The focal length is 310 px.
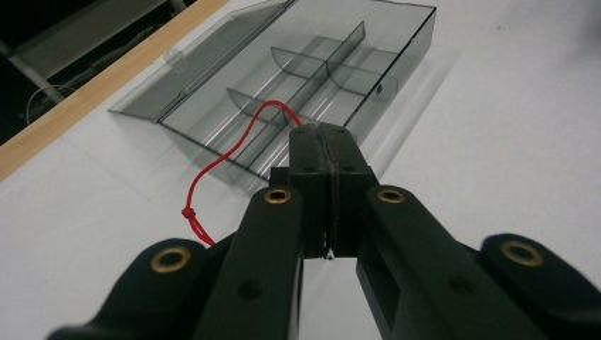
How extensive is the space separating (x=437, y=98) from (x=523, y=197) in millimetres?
94

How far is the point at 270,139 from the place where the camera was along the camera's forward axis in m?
0.23

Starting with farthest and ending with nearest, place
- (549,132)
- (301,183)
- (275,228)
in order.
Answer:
1. (549,132)
2. (301,183)
3. (275,228)

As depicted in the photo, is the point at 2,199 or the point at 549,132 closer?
the point at 549,132

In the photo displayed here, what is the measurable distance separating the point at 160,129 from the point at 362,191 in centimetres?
24.0

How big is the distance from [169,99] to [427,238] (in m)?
0.29

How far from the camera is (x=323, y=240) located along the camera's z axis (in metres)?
0.09

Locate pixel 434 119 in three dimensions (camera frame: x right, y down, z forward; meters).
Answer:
(0.096, -0.037, 0.221)

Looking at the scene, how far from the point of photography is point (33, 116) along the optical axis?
134.3 cm

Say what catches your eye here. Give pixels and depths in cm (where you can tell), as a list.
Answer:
- thin red string (234, 152)
- knot (189, 211): 21.3 cm

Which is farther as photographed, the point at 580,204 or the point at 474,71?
the point at 474,71

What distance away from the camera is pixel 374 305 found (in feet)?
0.26

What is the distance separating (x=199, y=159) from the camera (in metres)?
0.24

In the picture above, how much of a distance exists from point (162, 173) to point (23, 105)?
150.6 centimetres

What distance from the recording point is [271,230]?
6.7 centimetres

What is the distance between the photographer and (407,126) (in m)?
0.22

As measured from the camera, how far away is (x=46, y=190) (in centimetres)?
25.9

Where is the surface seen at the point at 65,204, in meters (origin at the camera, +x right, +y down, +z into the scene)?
(-0.189, 0.027, 0.245)
